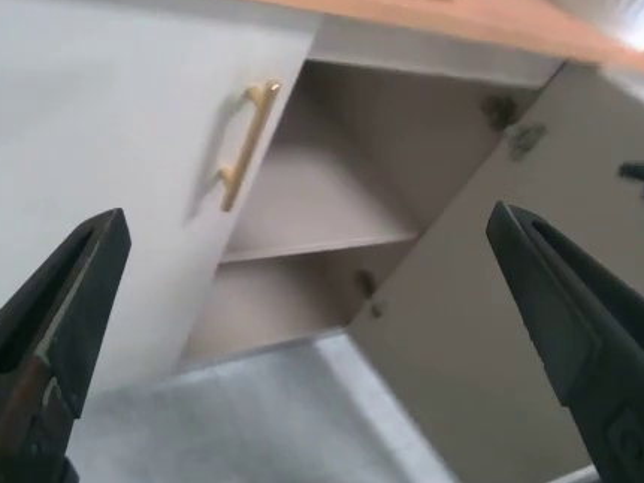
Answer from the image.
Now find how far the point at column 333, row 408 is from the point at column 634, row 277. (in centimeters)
61.5 centimeters

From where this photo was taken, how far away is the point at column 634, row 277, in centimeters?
61.1 centimeters

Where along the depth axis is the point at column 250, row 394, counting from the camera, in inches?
37.8 inches

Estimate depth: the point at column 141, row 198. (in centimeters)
43.5 centimeters

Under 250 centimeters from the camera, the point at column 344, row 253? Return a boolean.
true

